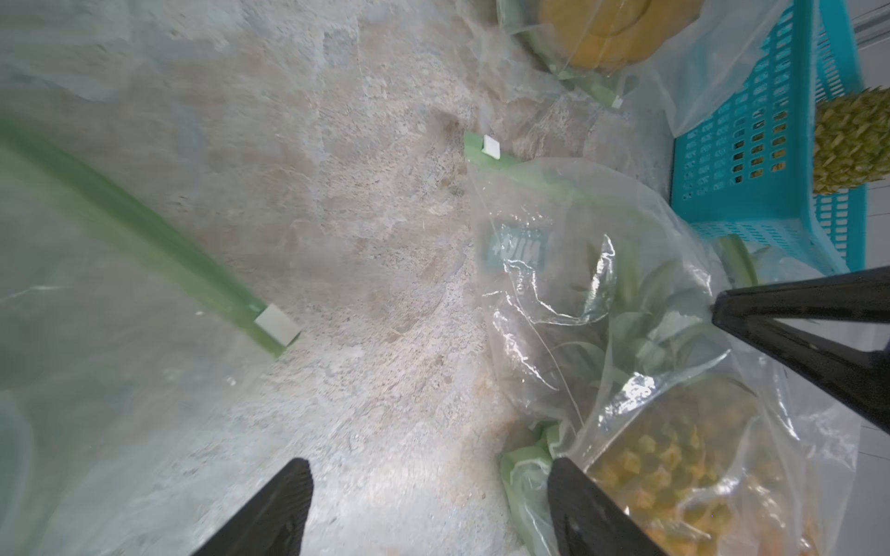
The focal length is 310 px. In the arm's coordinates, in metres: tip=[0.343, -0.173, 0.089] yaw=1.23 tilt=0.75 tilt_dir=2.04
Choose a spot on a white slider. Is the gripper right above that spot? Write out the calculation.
White slider: pixel (492, 145)
Spot straight below the gripper: (354, 404)
Offset right in the picture ~ 0.087 m
Offset up in the picture ~ 0.143 m
Picture right, in the arm's axes = (cos(yaw), sin(yaw)) = (cos(1.23), sin(1.23)) = (0.334, 0.942)
Picture up, in the arm's axes = (-sin(yaw), cos(yaw)) = (-0.942, 0.334)
Move = offset right * picture right + offset up * picture up = 0.087 * (0.334, 0.942) + 0.143 * (-0.942, 0.334) = (-0.106, 0.130) m
Goal = tip + move = (0.343, -0.173) + (-0.106, 0.130) = (0.237, -0.043) m
Distance to move = sqrt((-0.106)**2 + 0.130**2) = 0.168 m
Lined up (within 0.02 m)? 0.168 >= 0.02, so no
